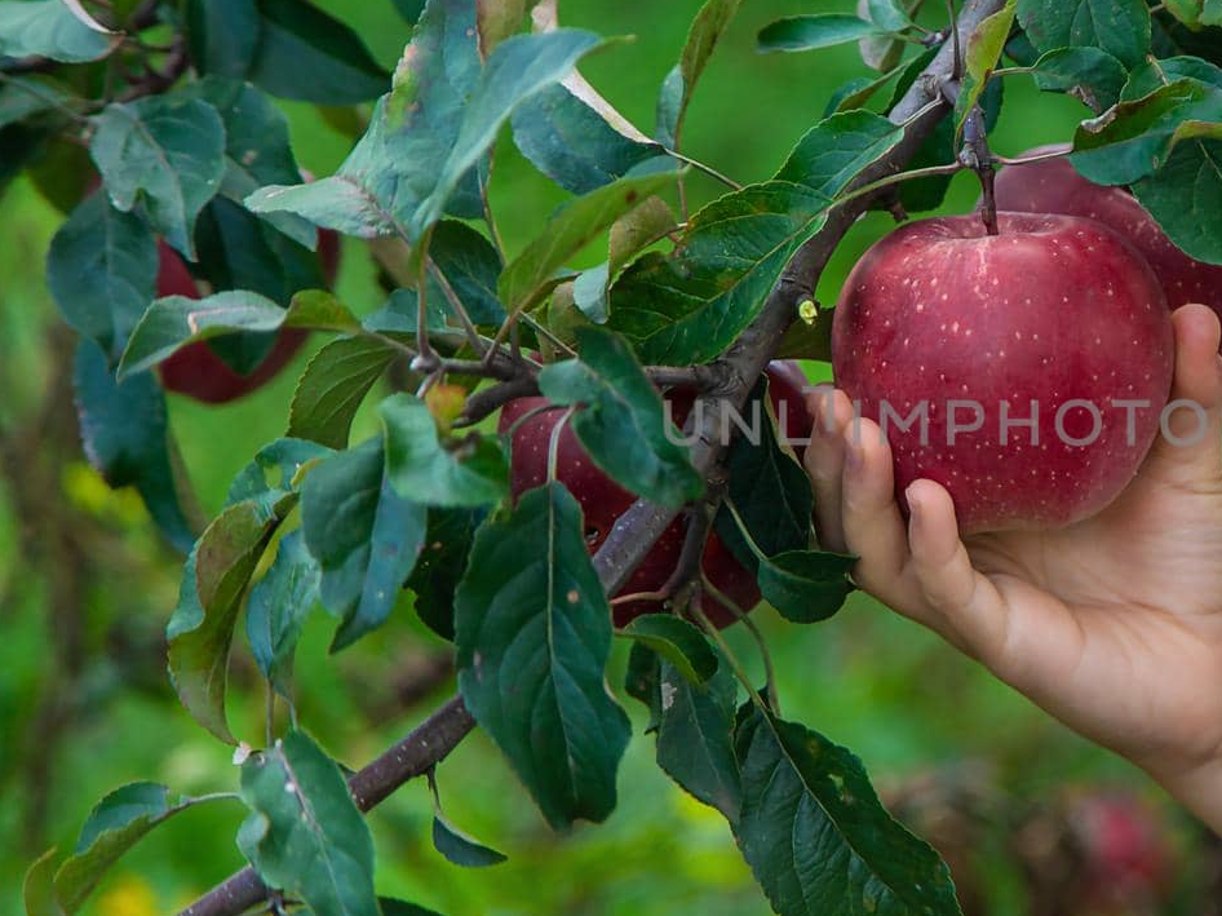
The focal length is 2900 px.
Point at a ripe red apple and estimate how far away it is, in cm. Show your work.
Position in the image: (1008, 362)
Edge pixels: (842, 287), (1194, 436)
Apparent size = √((1194 - 842)² + (436 - 287)²) = 382 px
True size ≈ 7.8 cm
Distance = focal length × true size / apparent size = 2900 × 7.8 / 382 = 59.2 cm
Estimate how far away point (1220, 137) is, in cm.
56.6
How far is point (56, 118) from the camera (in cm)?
66.7
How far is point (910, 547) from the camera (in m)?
0.61
